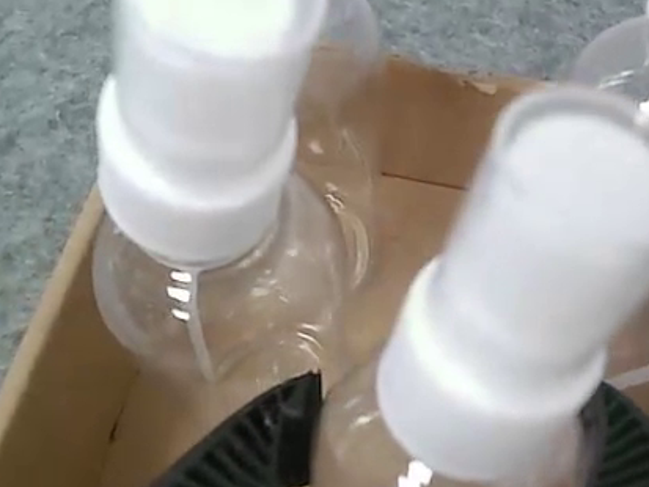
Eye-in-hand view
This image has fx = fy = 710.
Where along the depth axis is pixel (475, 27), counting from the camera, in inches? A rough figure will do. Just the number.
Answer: 12
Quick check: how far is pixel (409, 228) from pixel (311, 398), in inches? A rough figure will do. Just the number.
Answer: 5
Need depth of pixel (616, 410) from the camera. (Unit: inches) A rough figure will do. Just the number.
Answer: 4
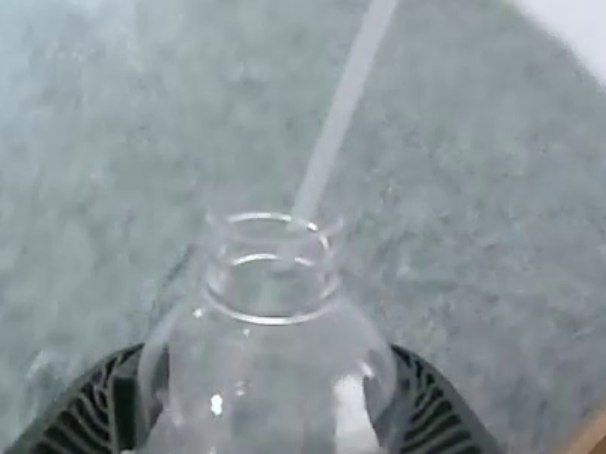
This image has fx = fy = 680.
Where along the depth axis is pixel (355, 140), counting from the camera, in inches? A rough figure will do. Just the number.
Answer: 14
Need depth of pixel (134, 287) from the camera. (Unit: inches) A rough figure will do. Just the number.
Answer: 11
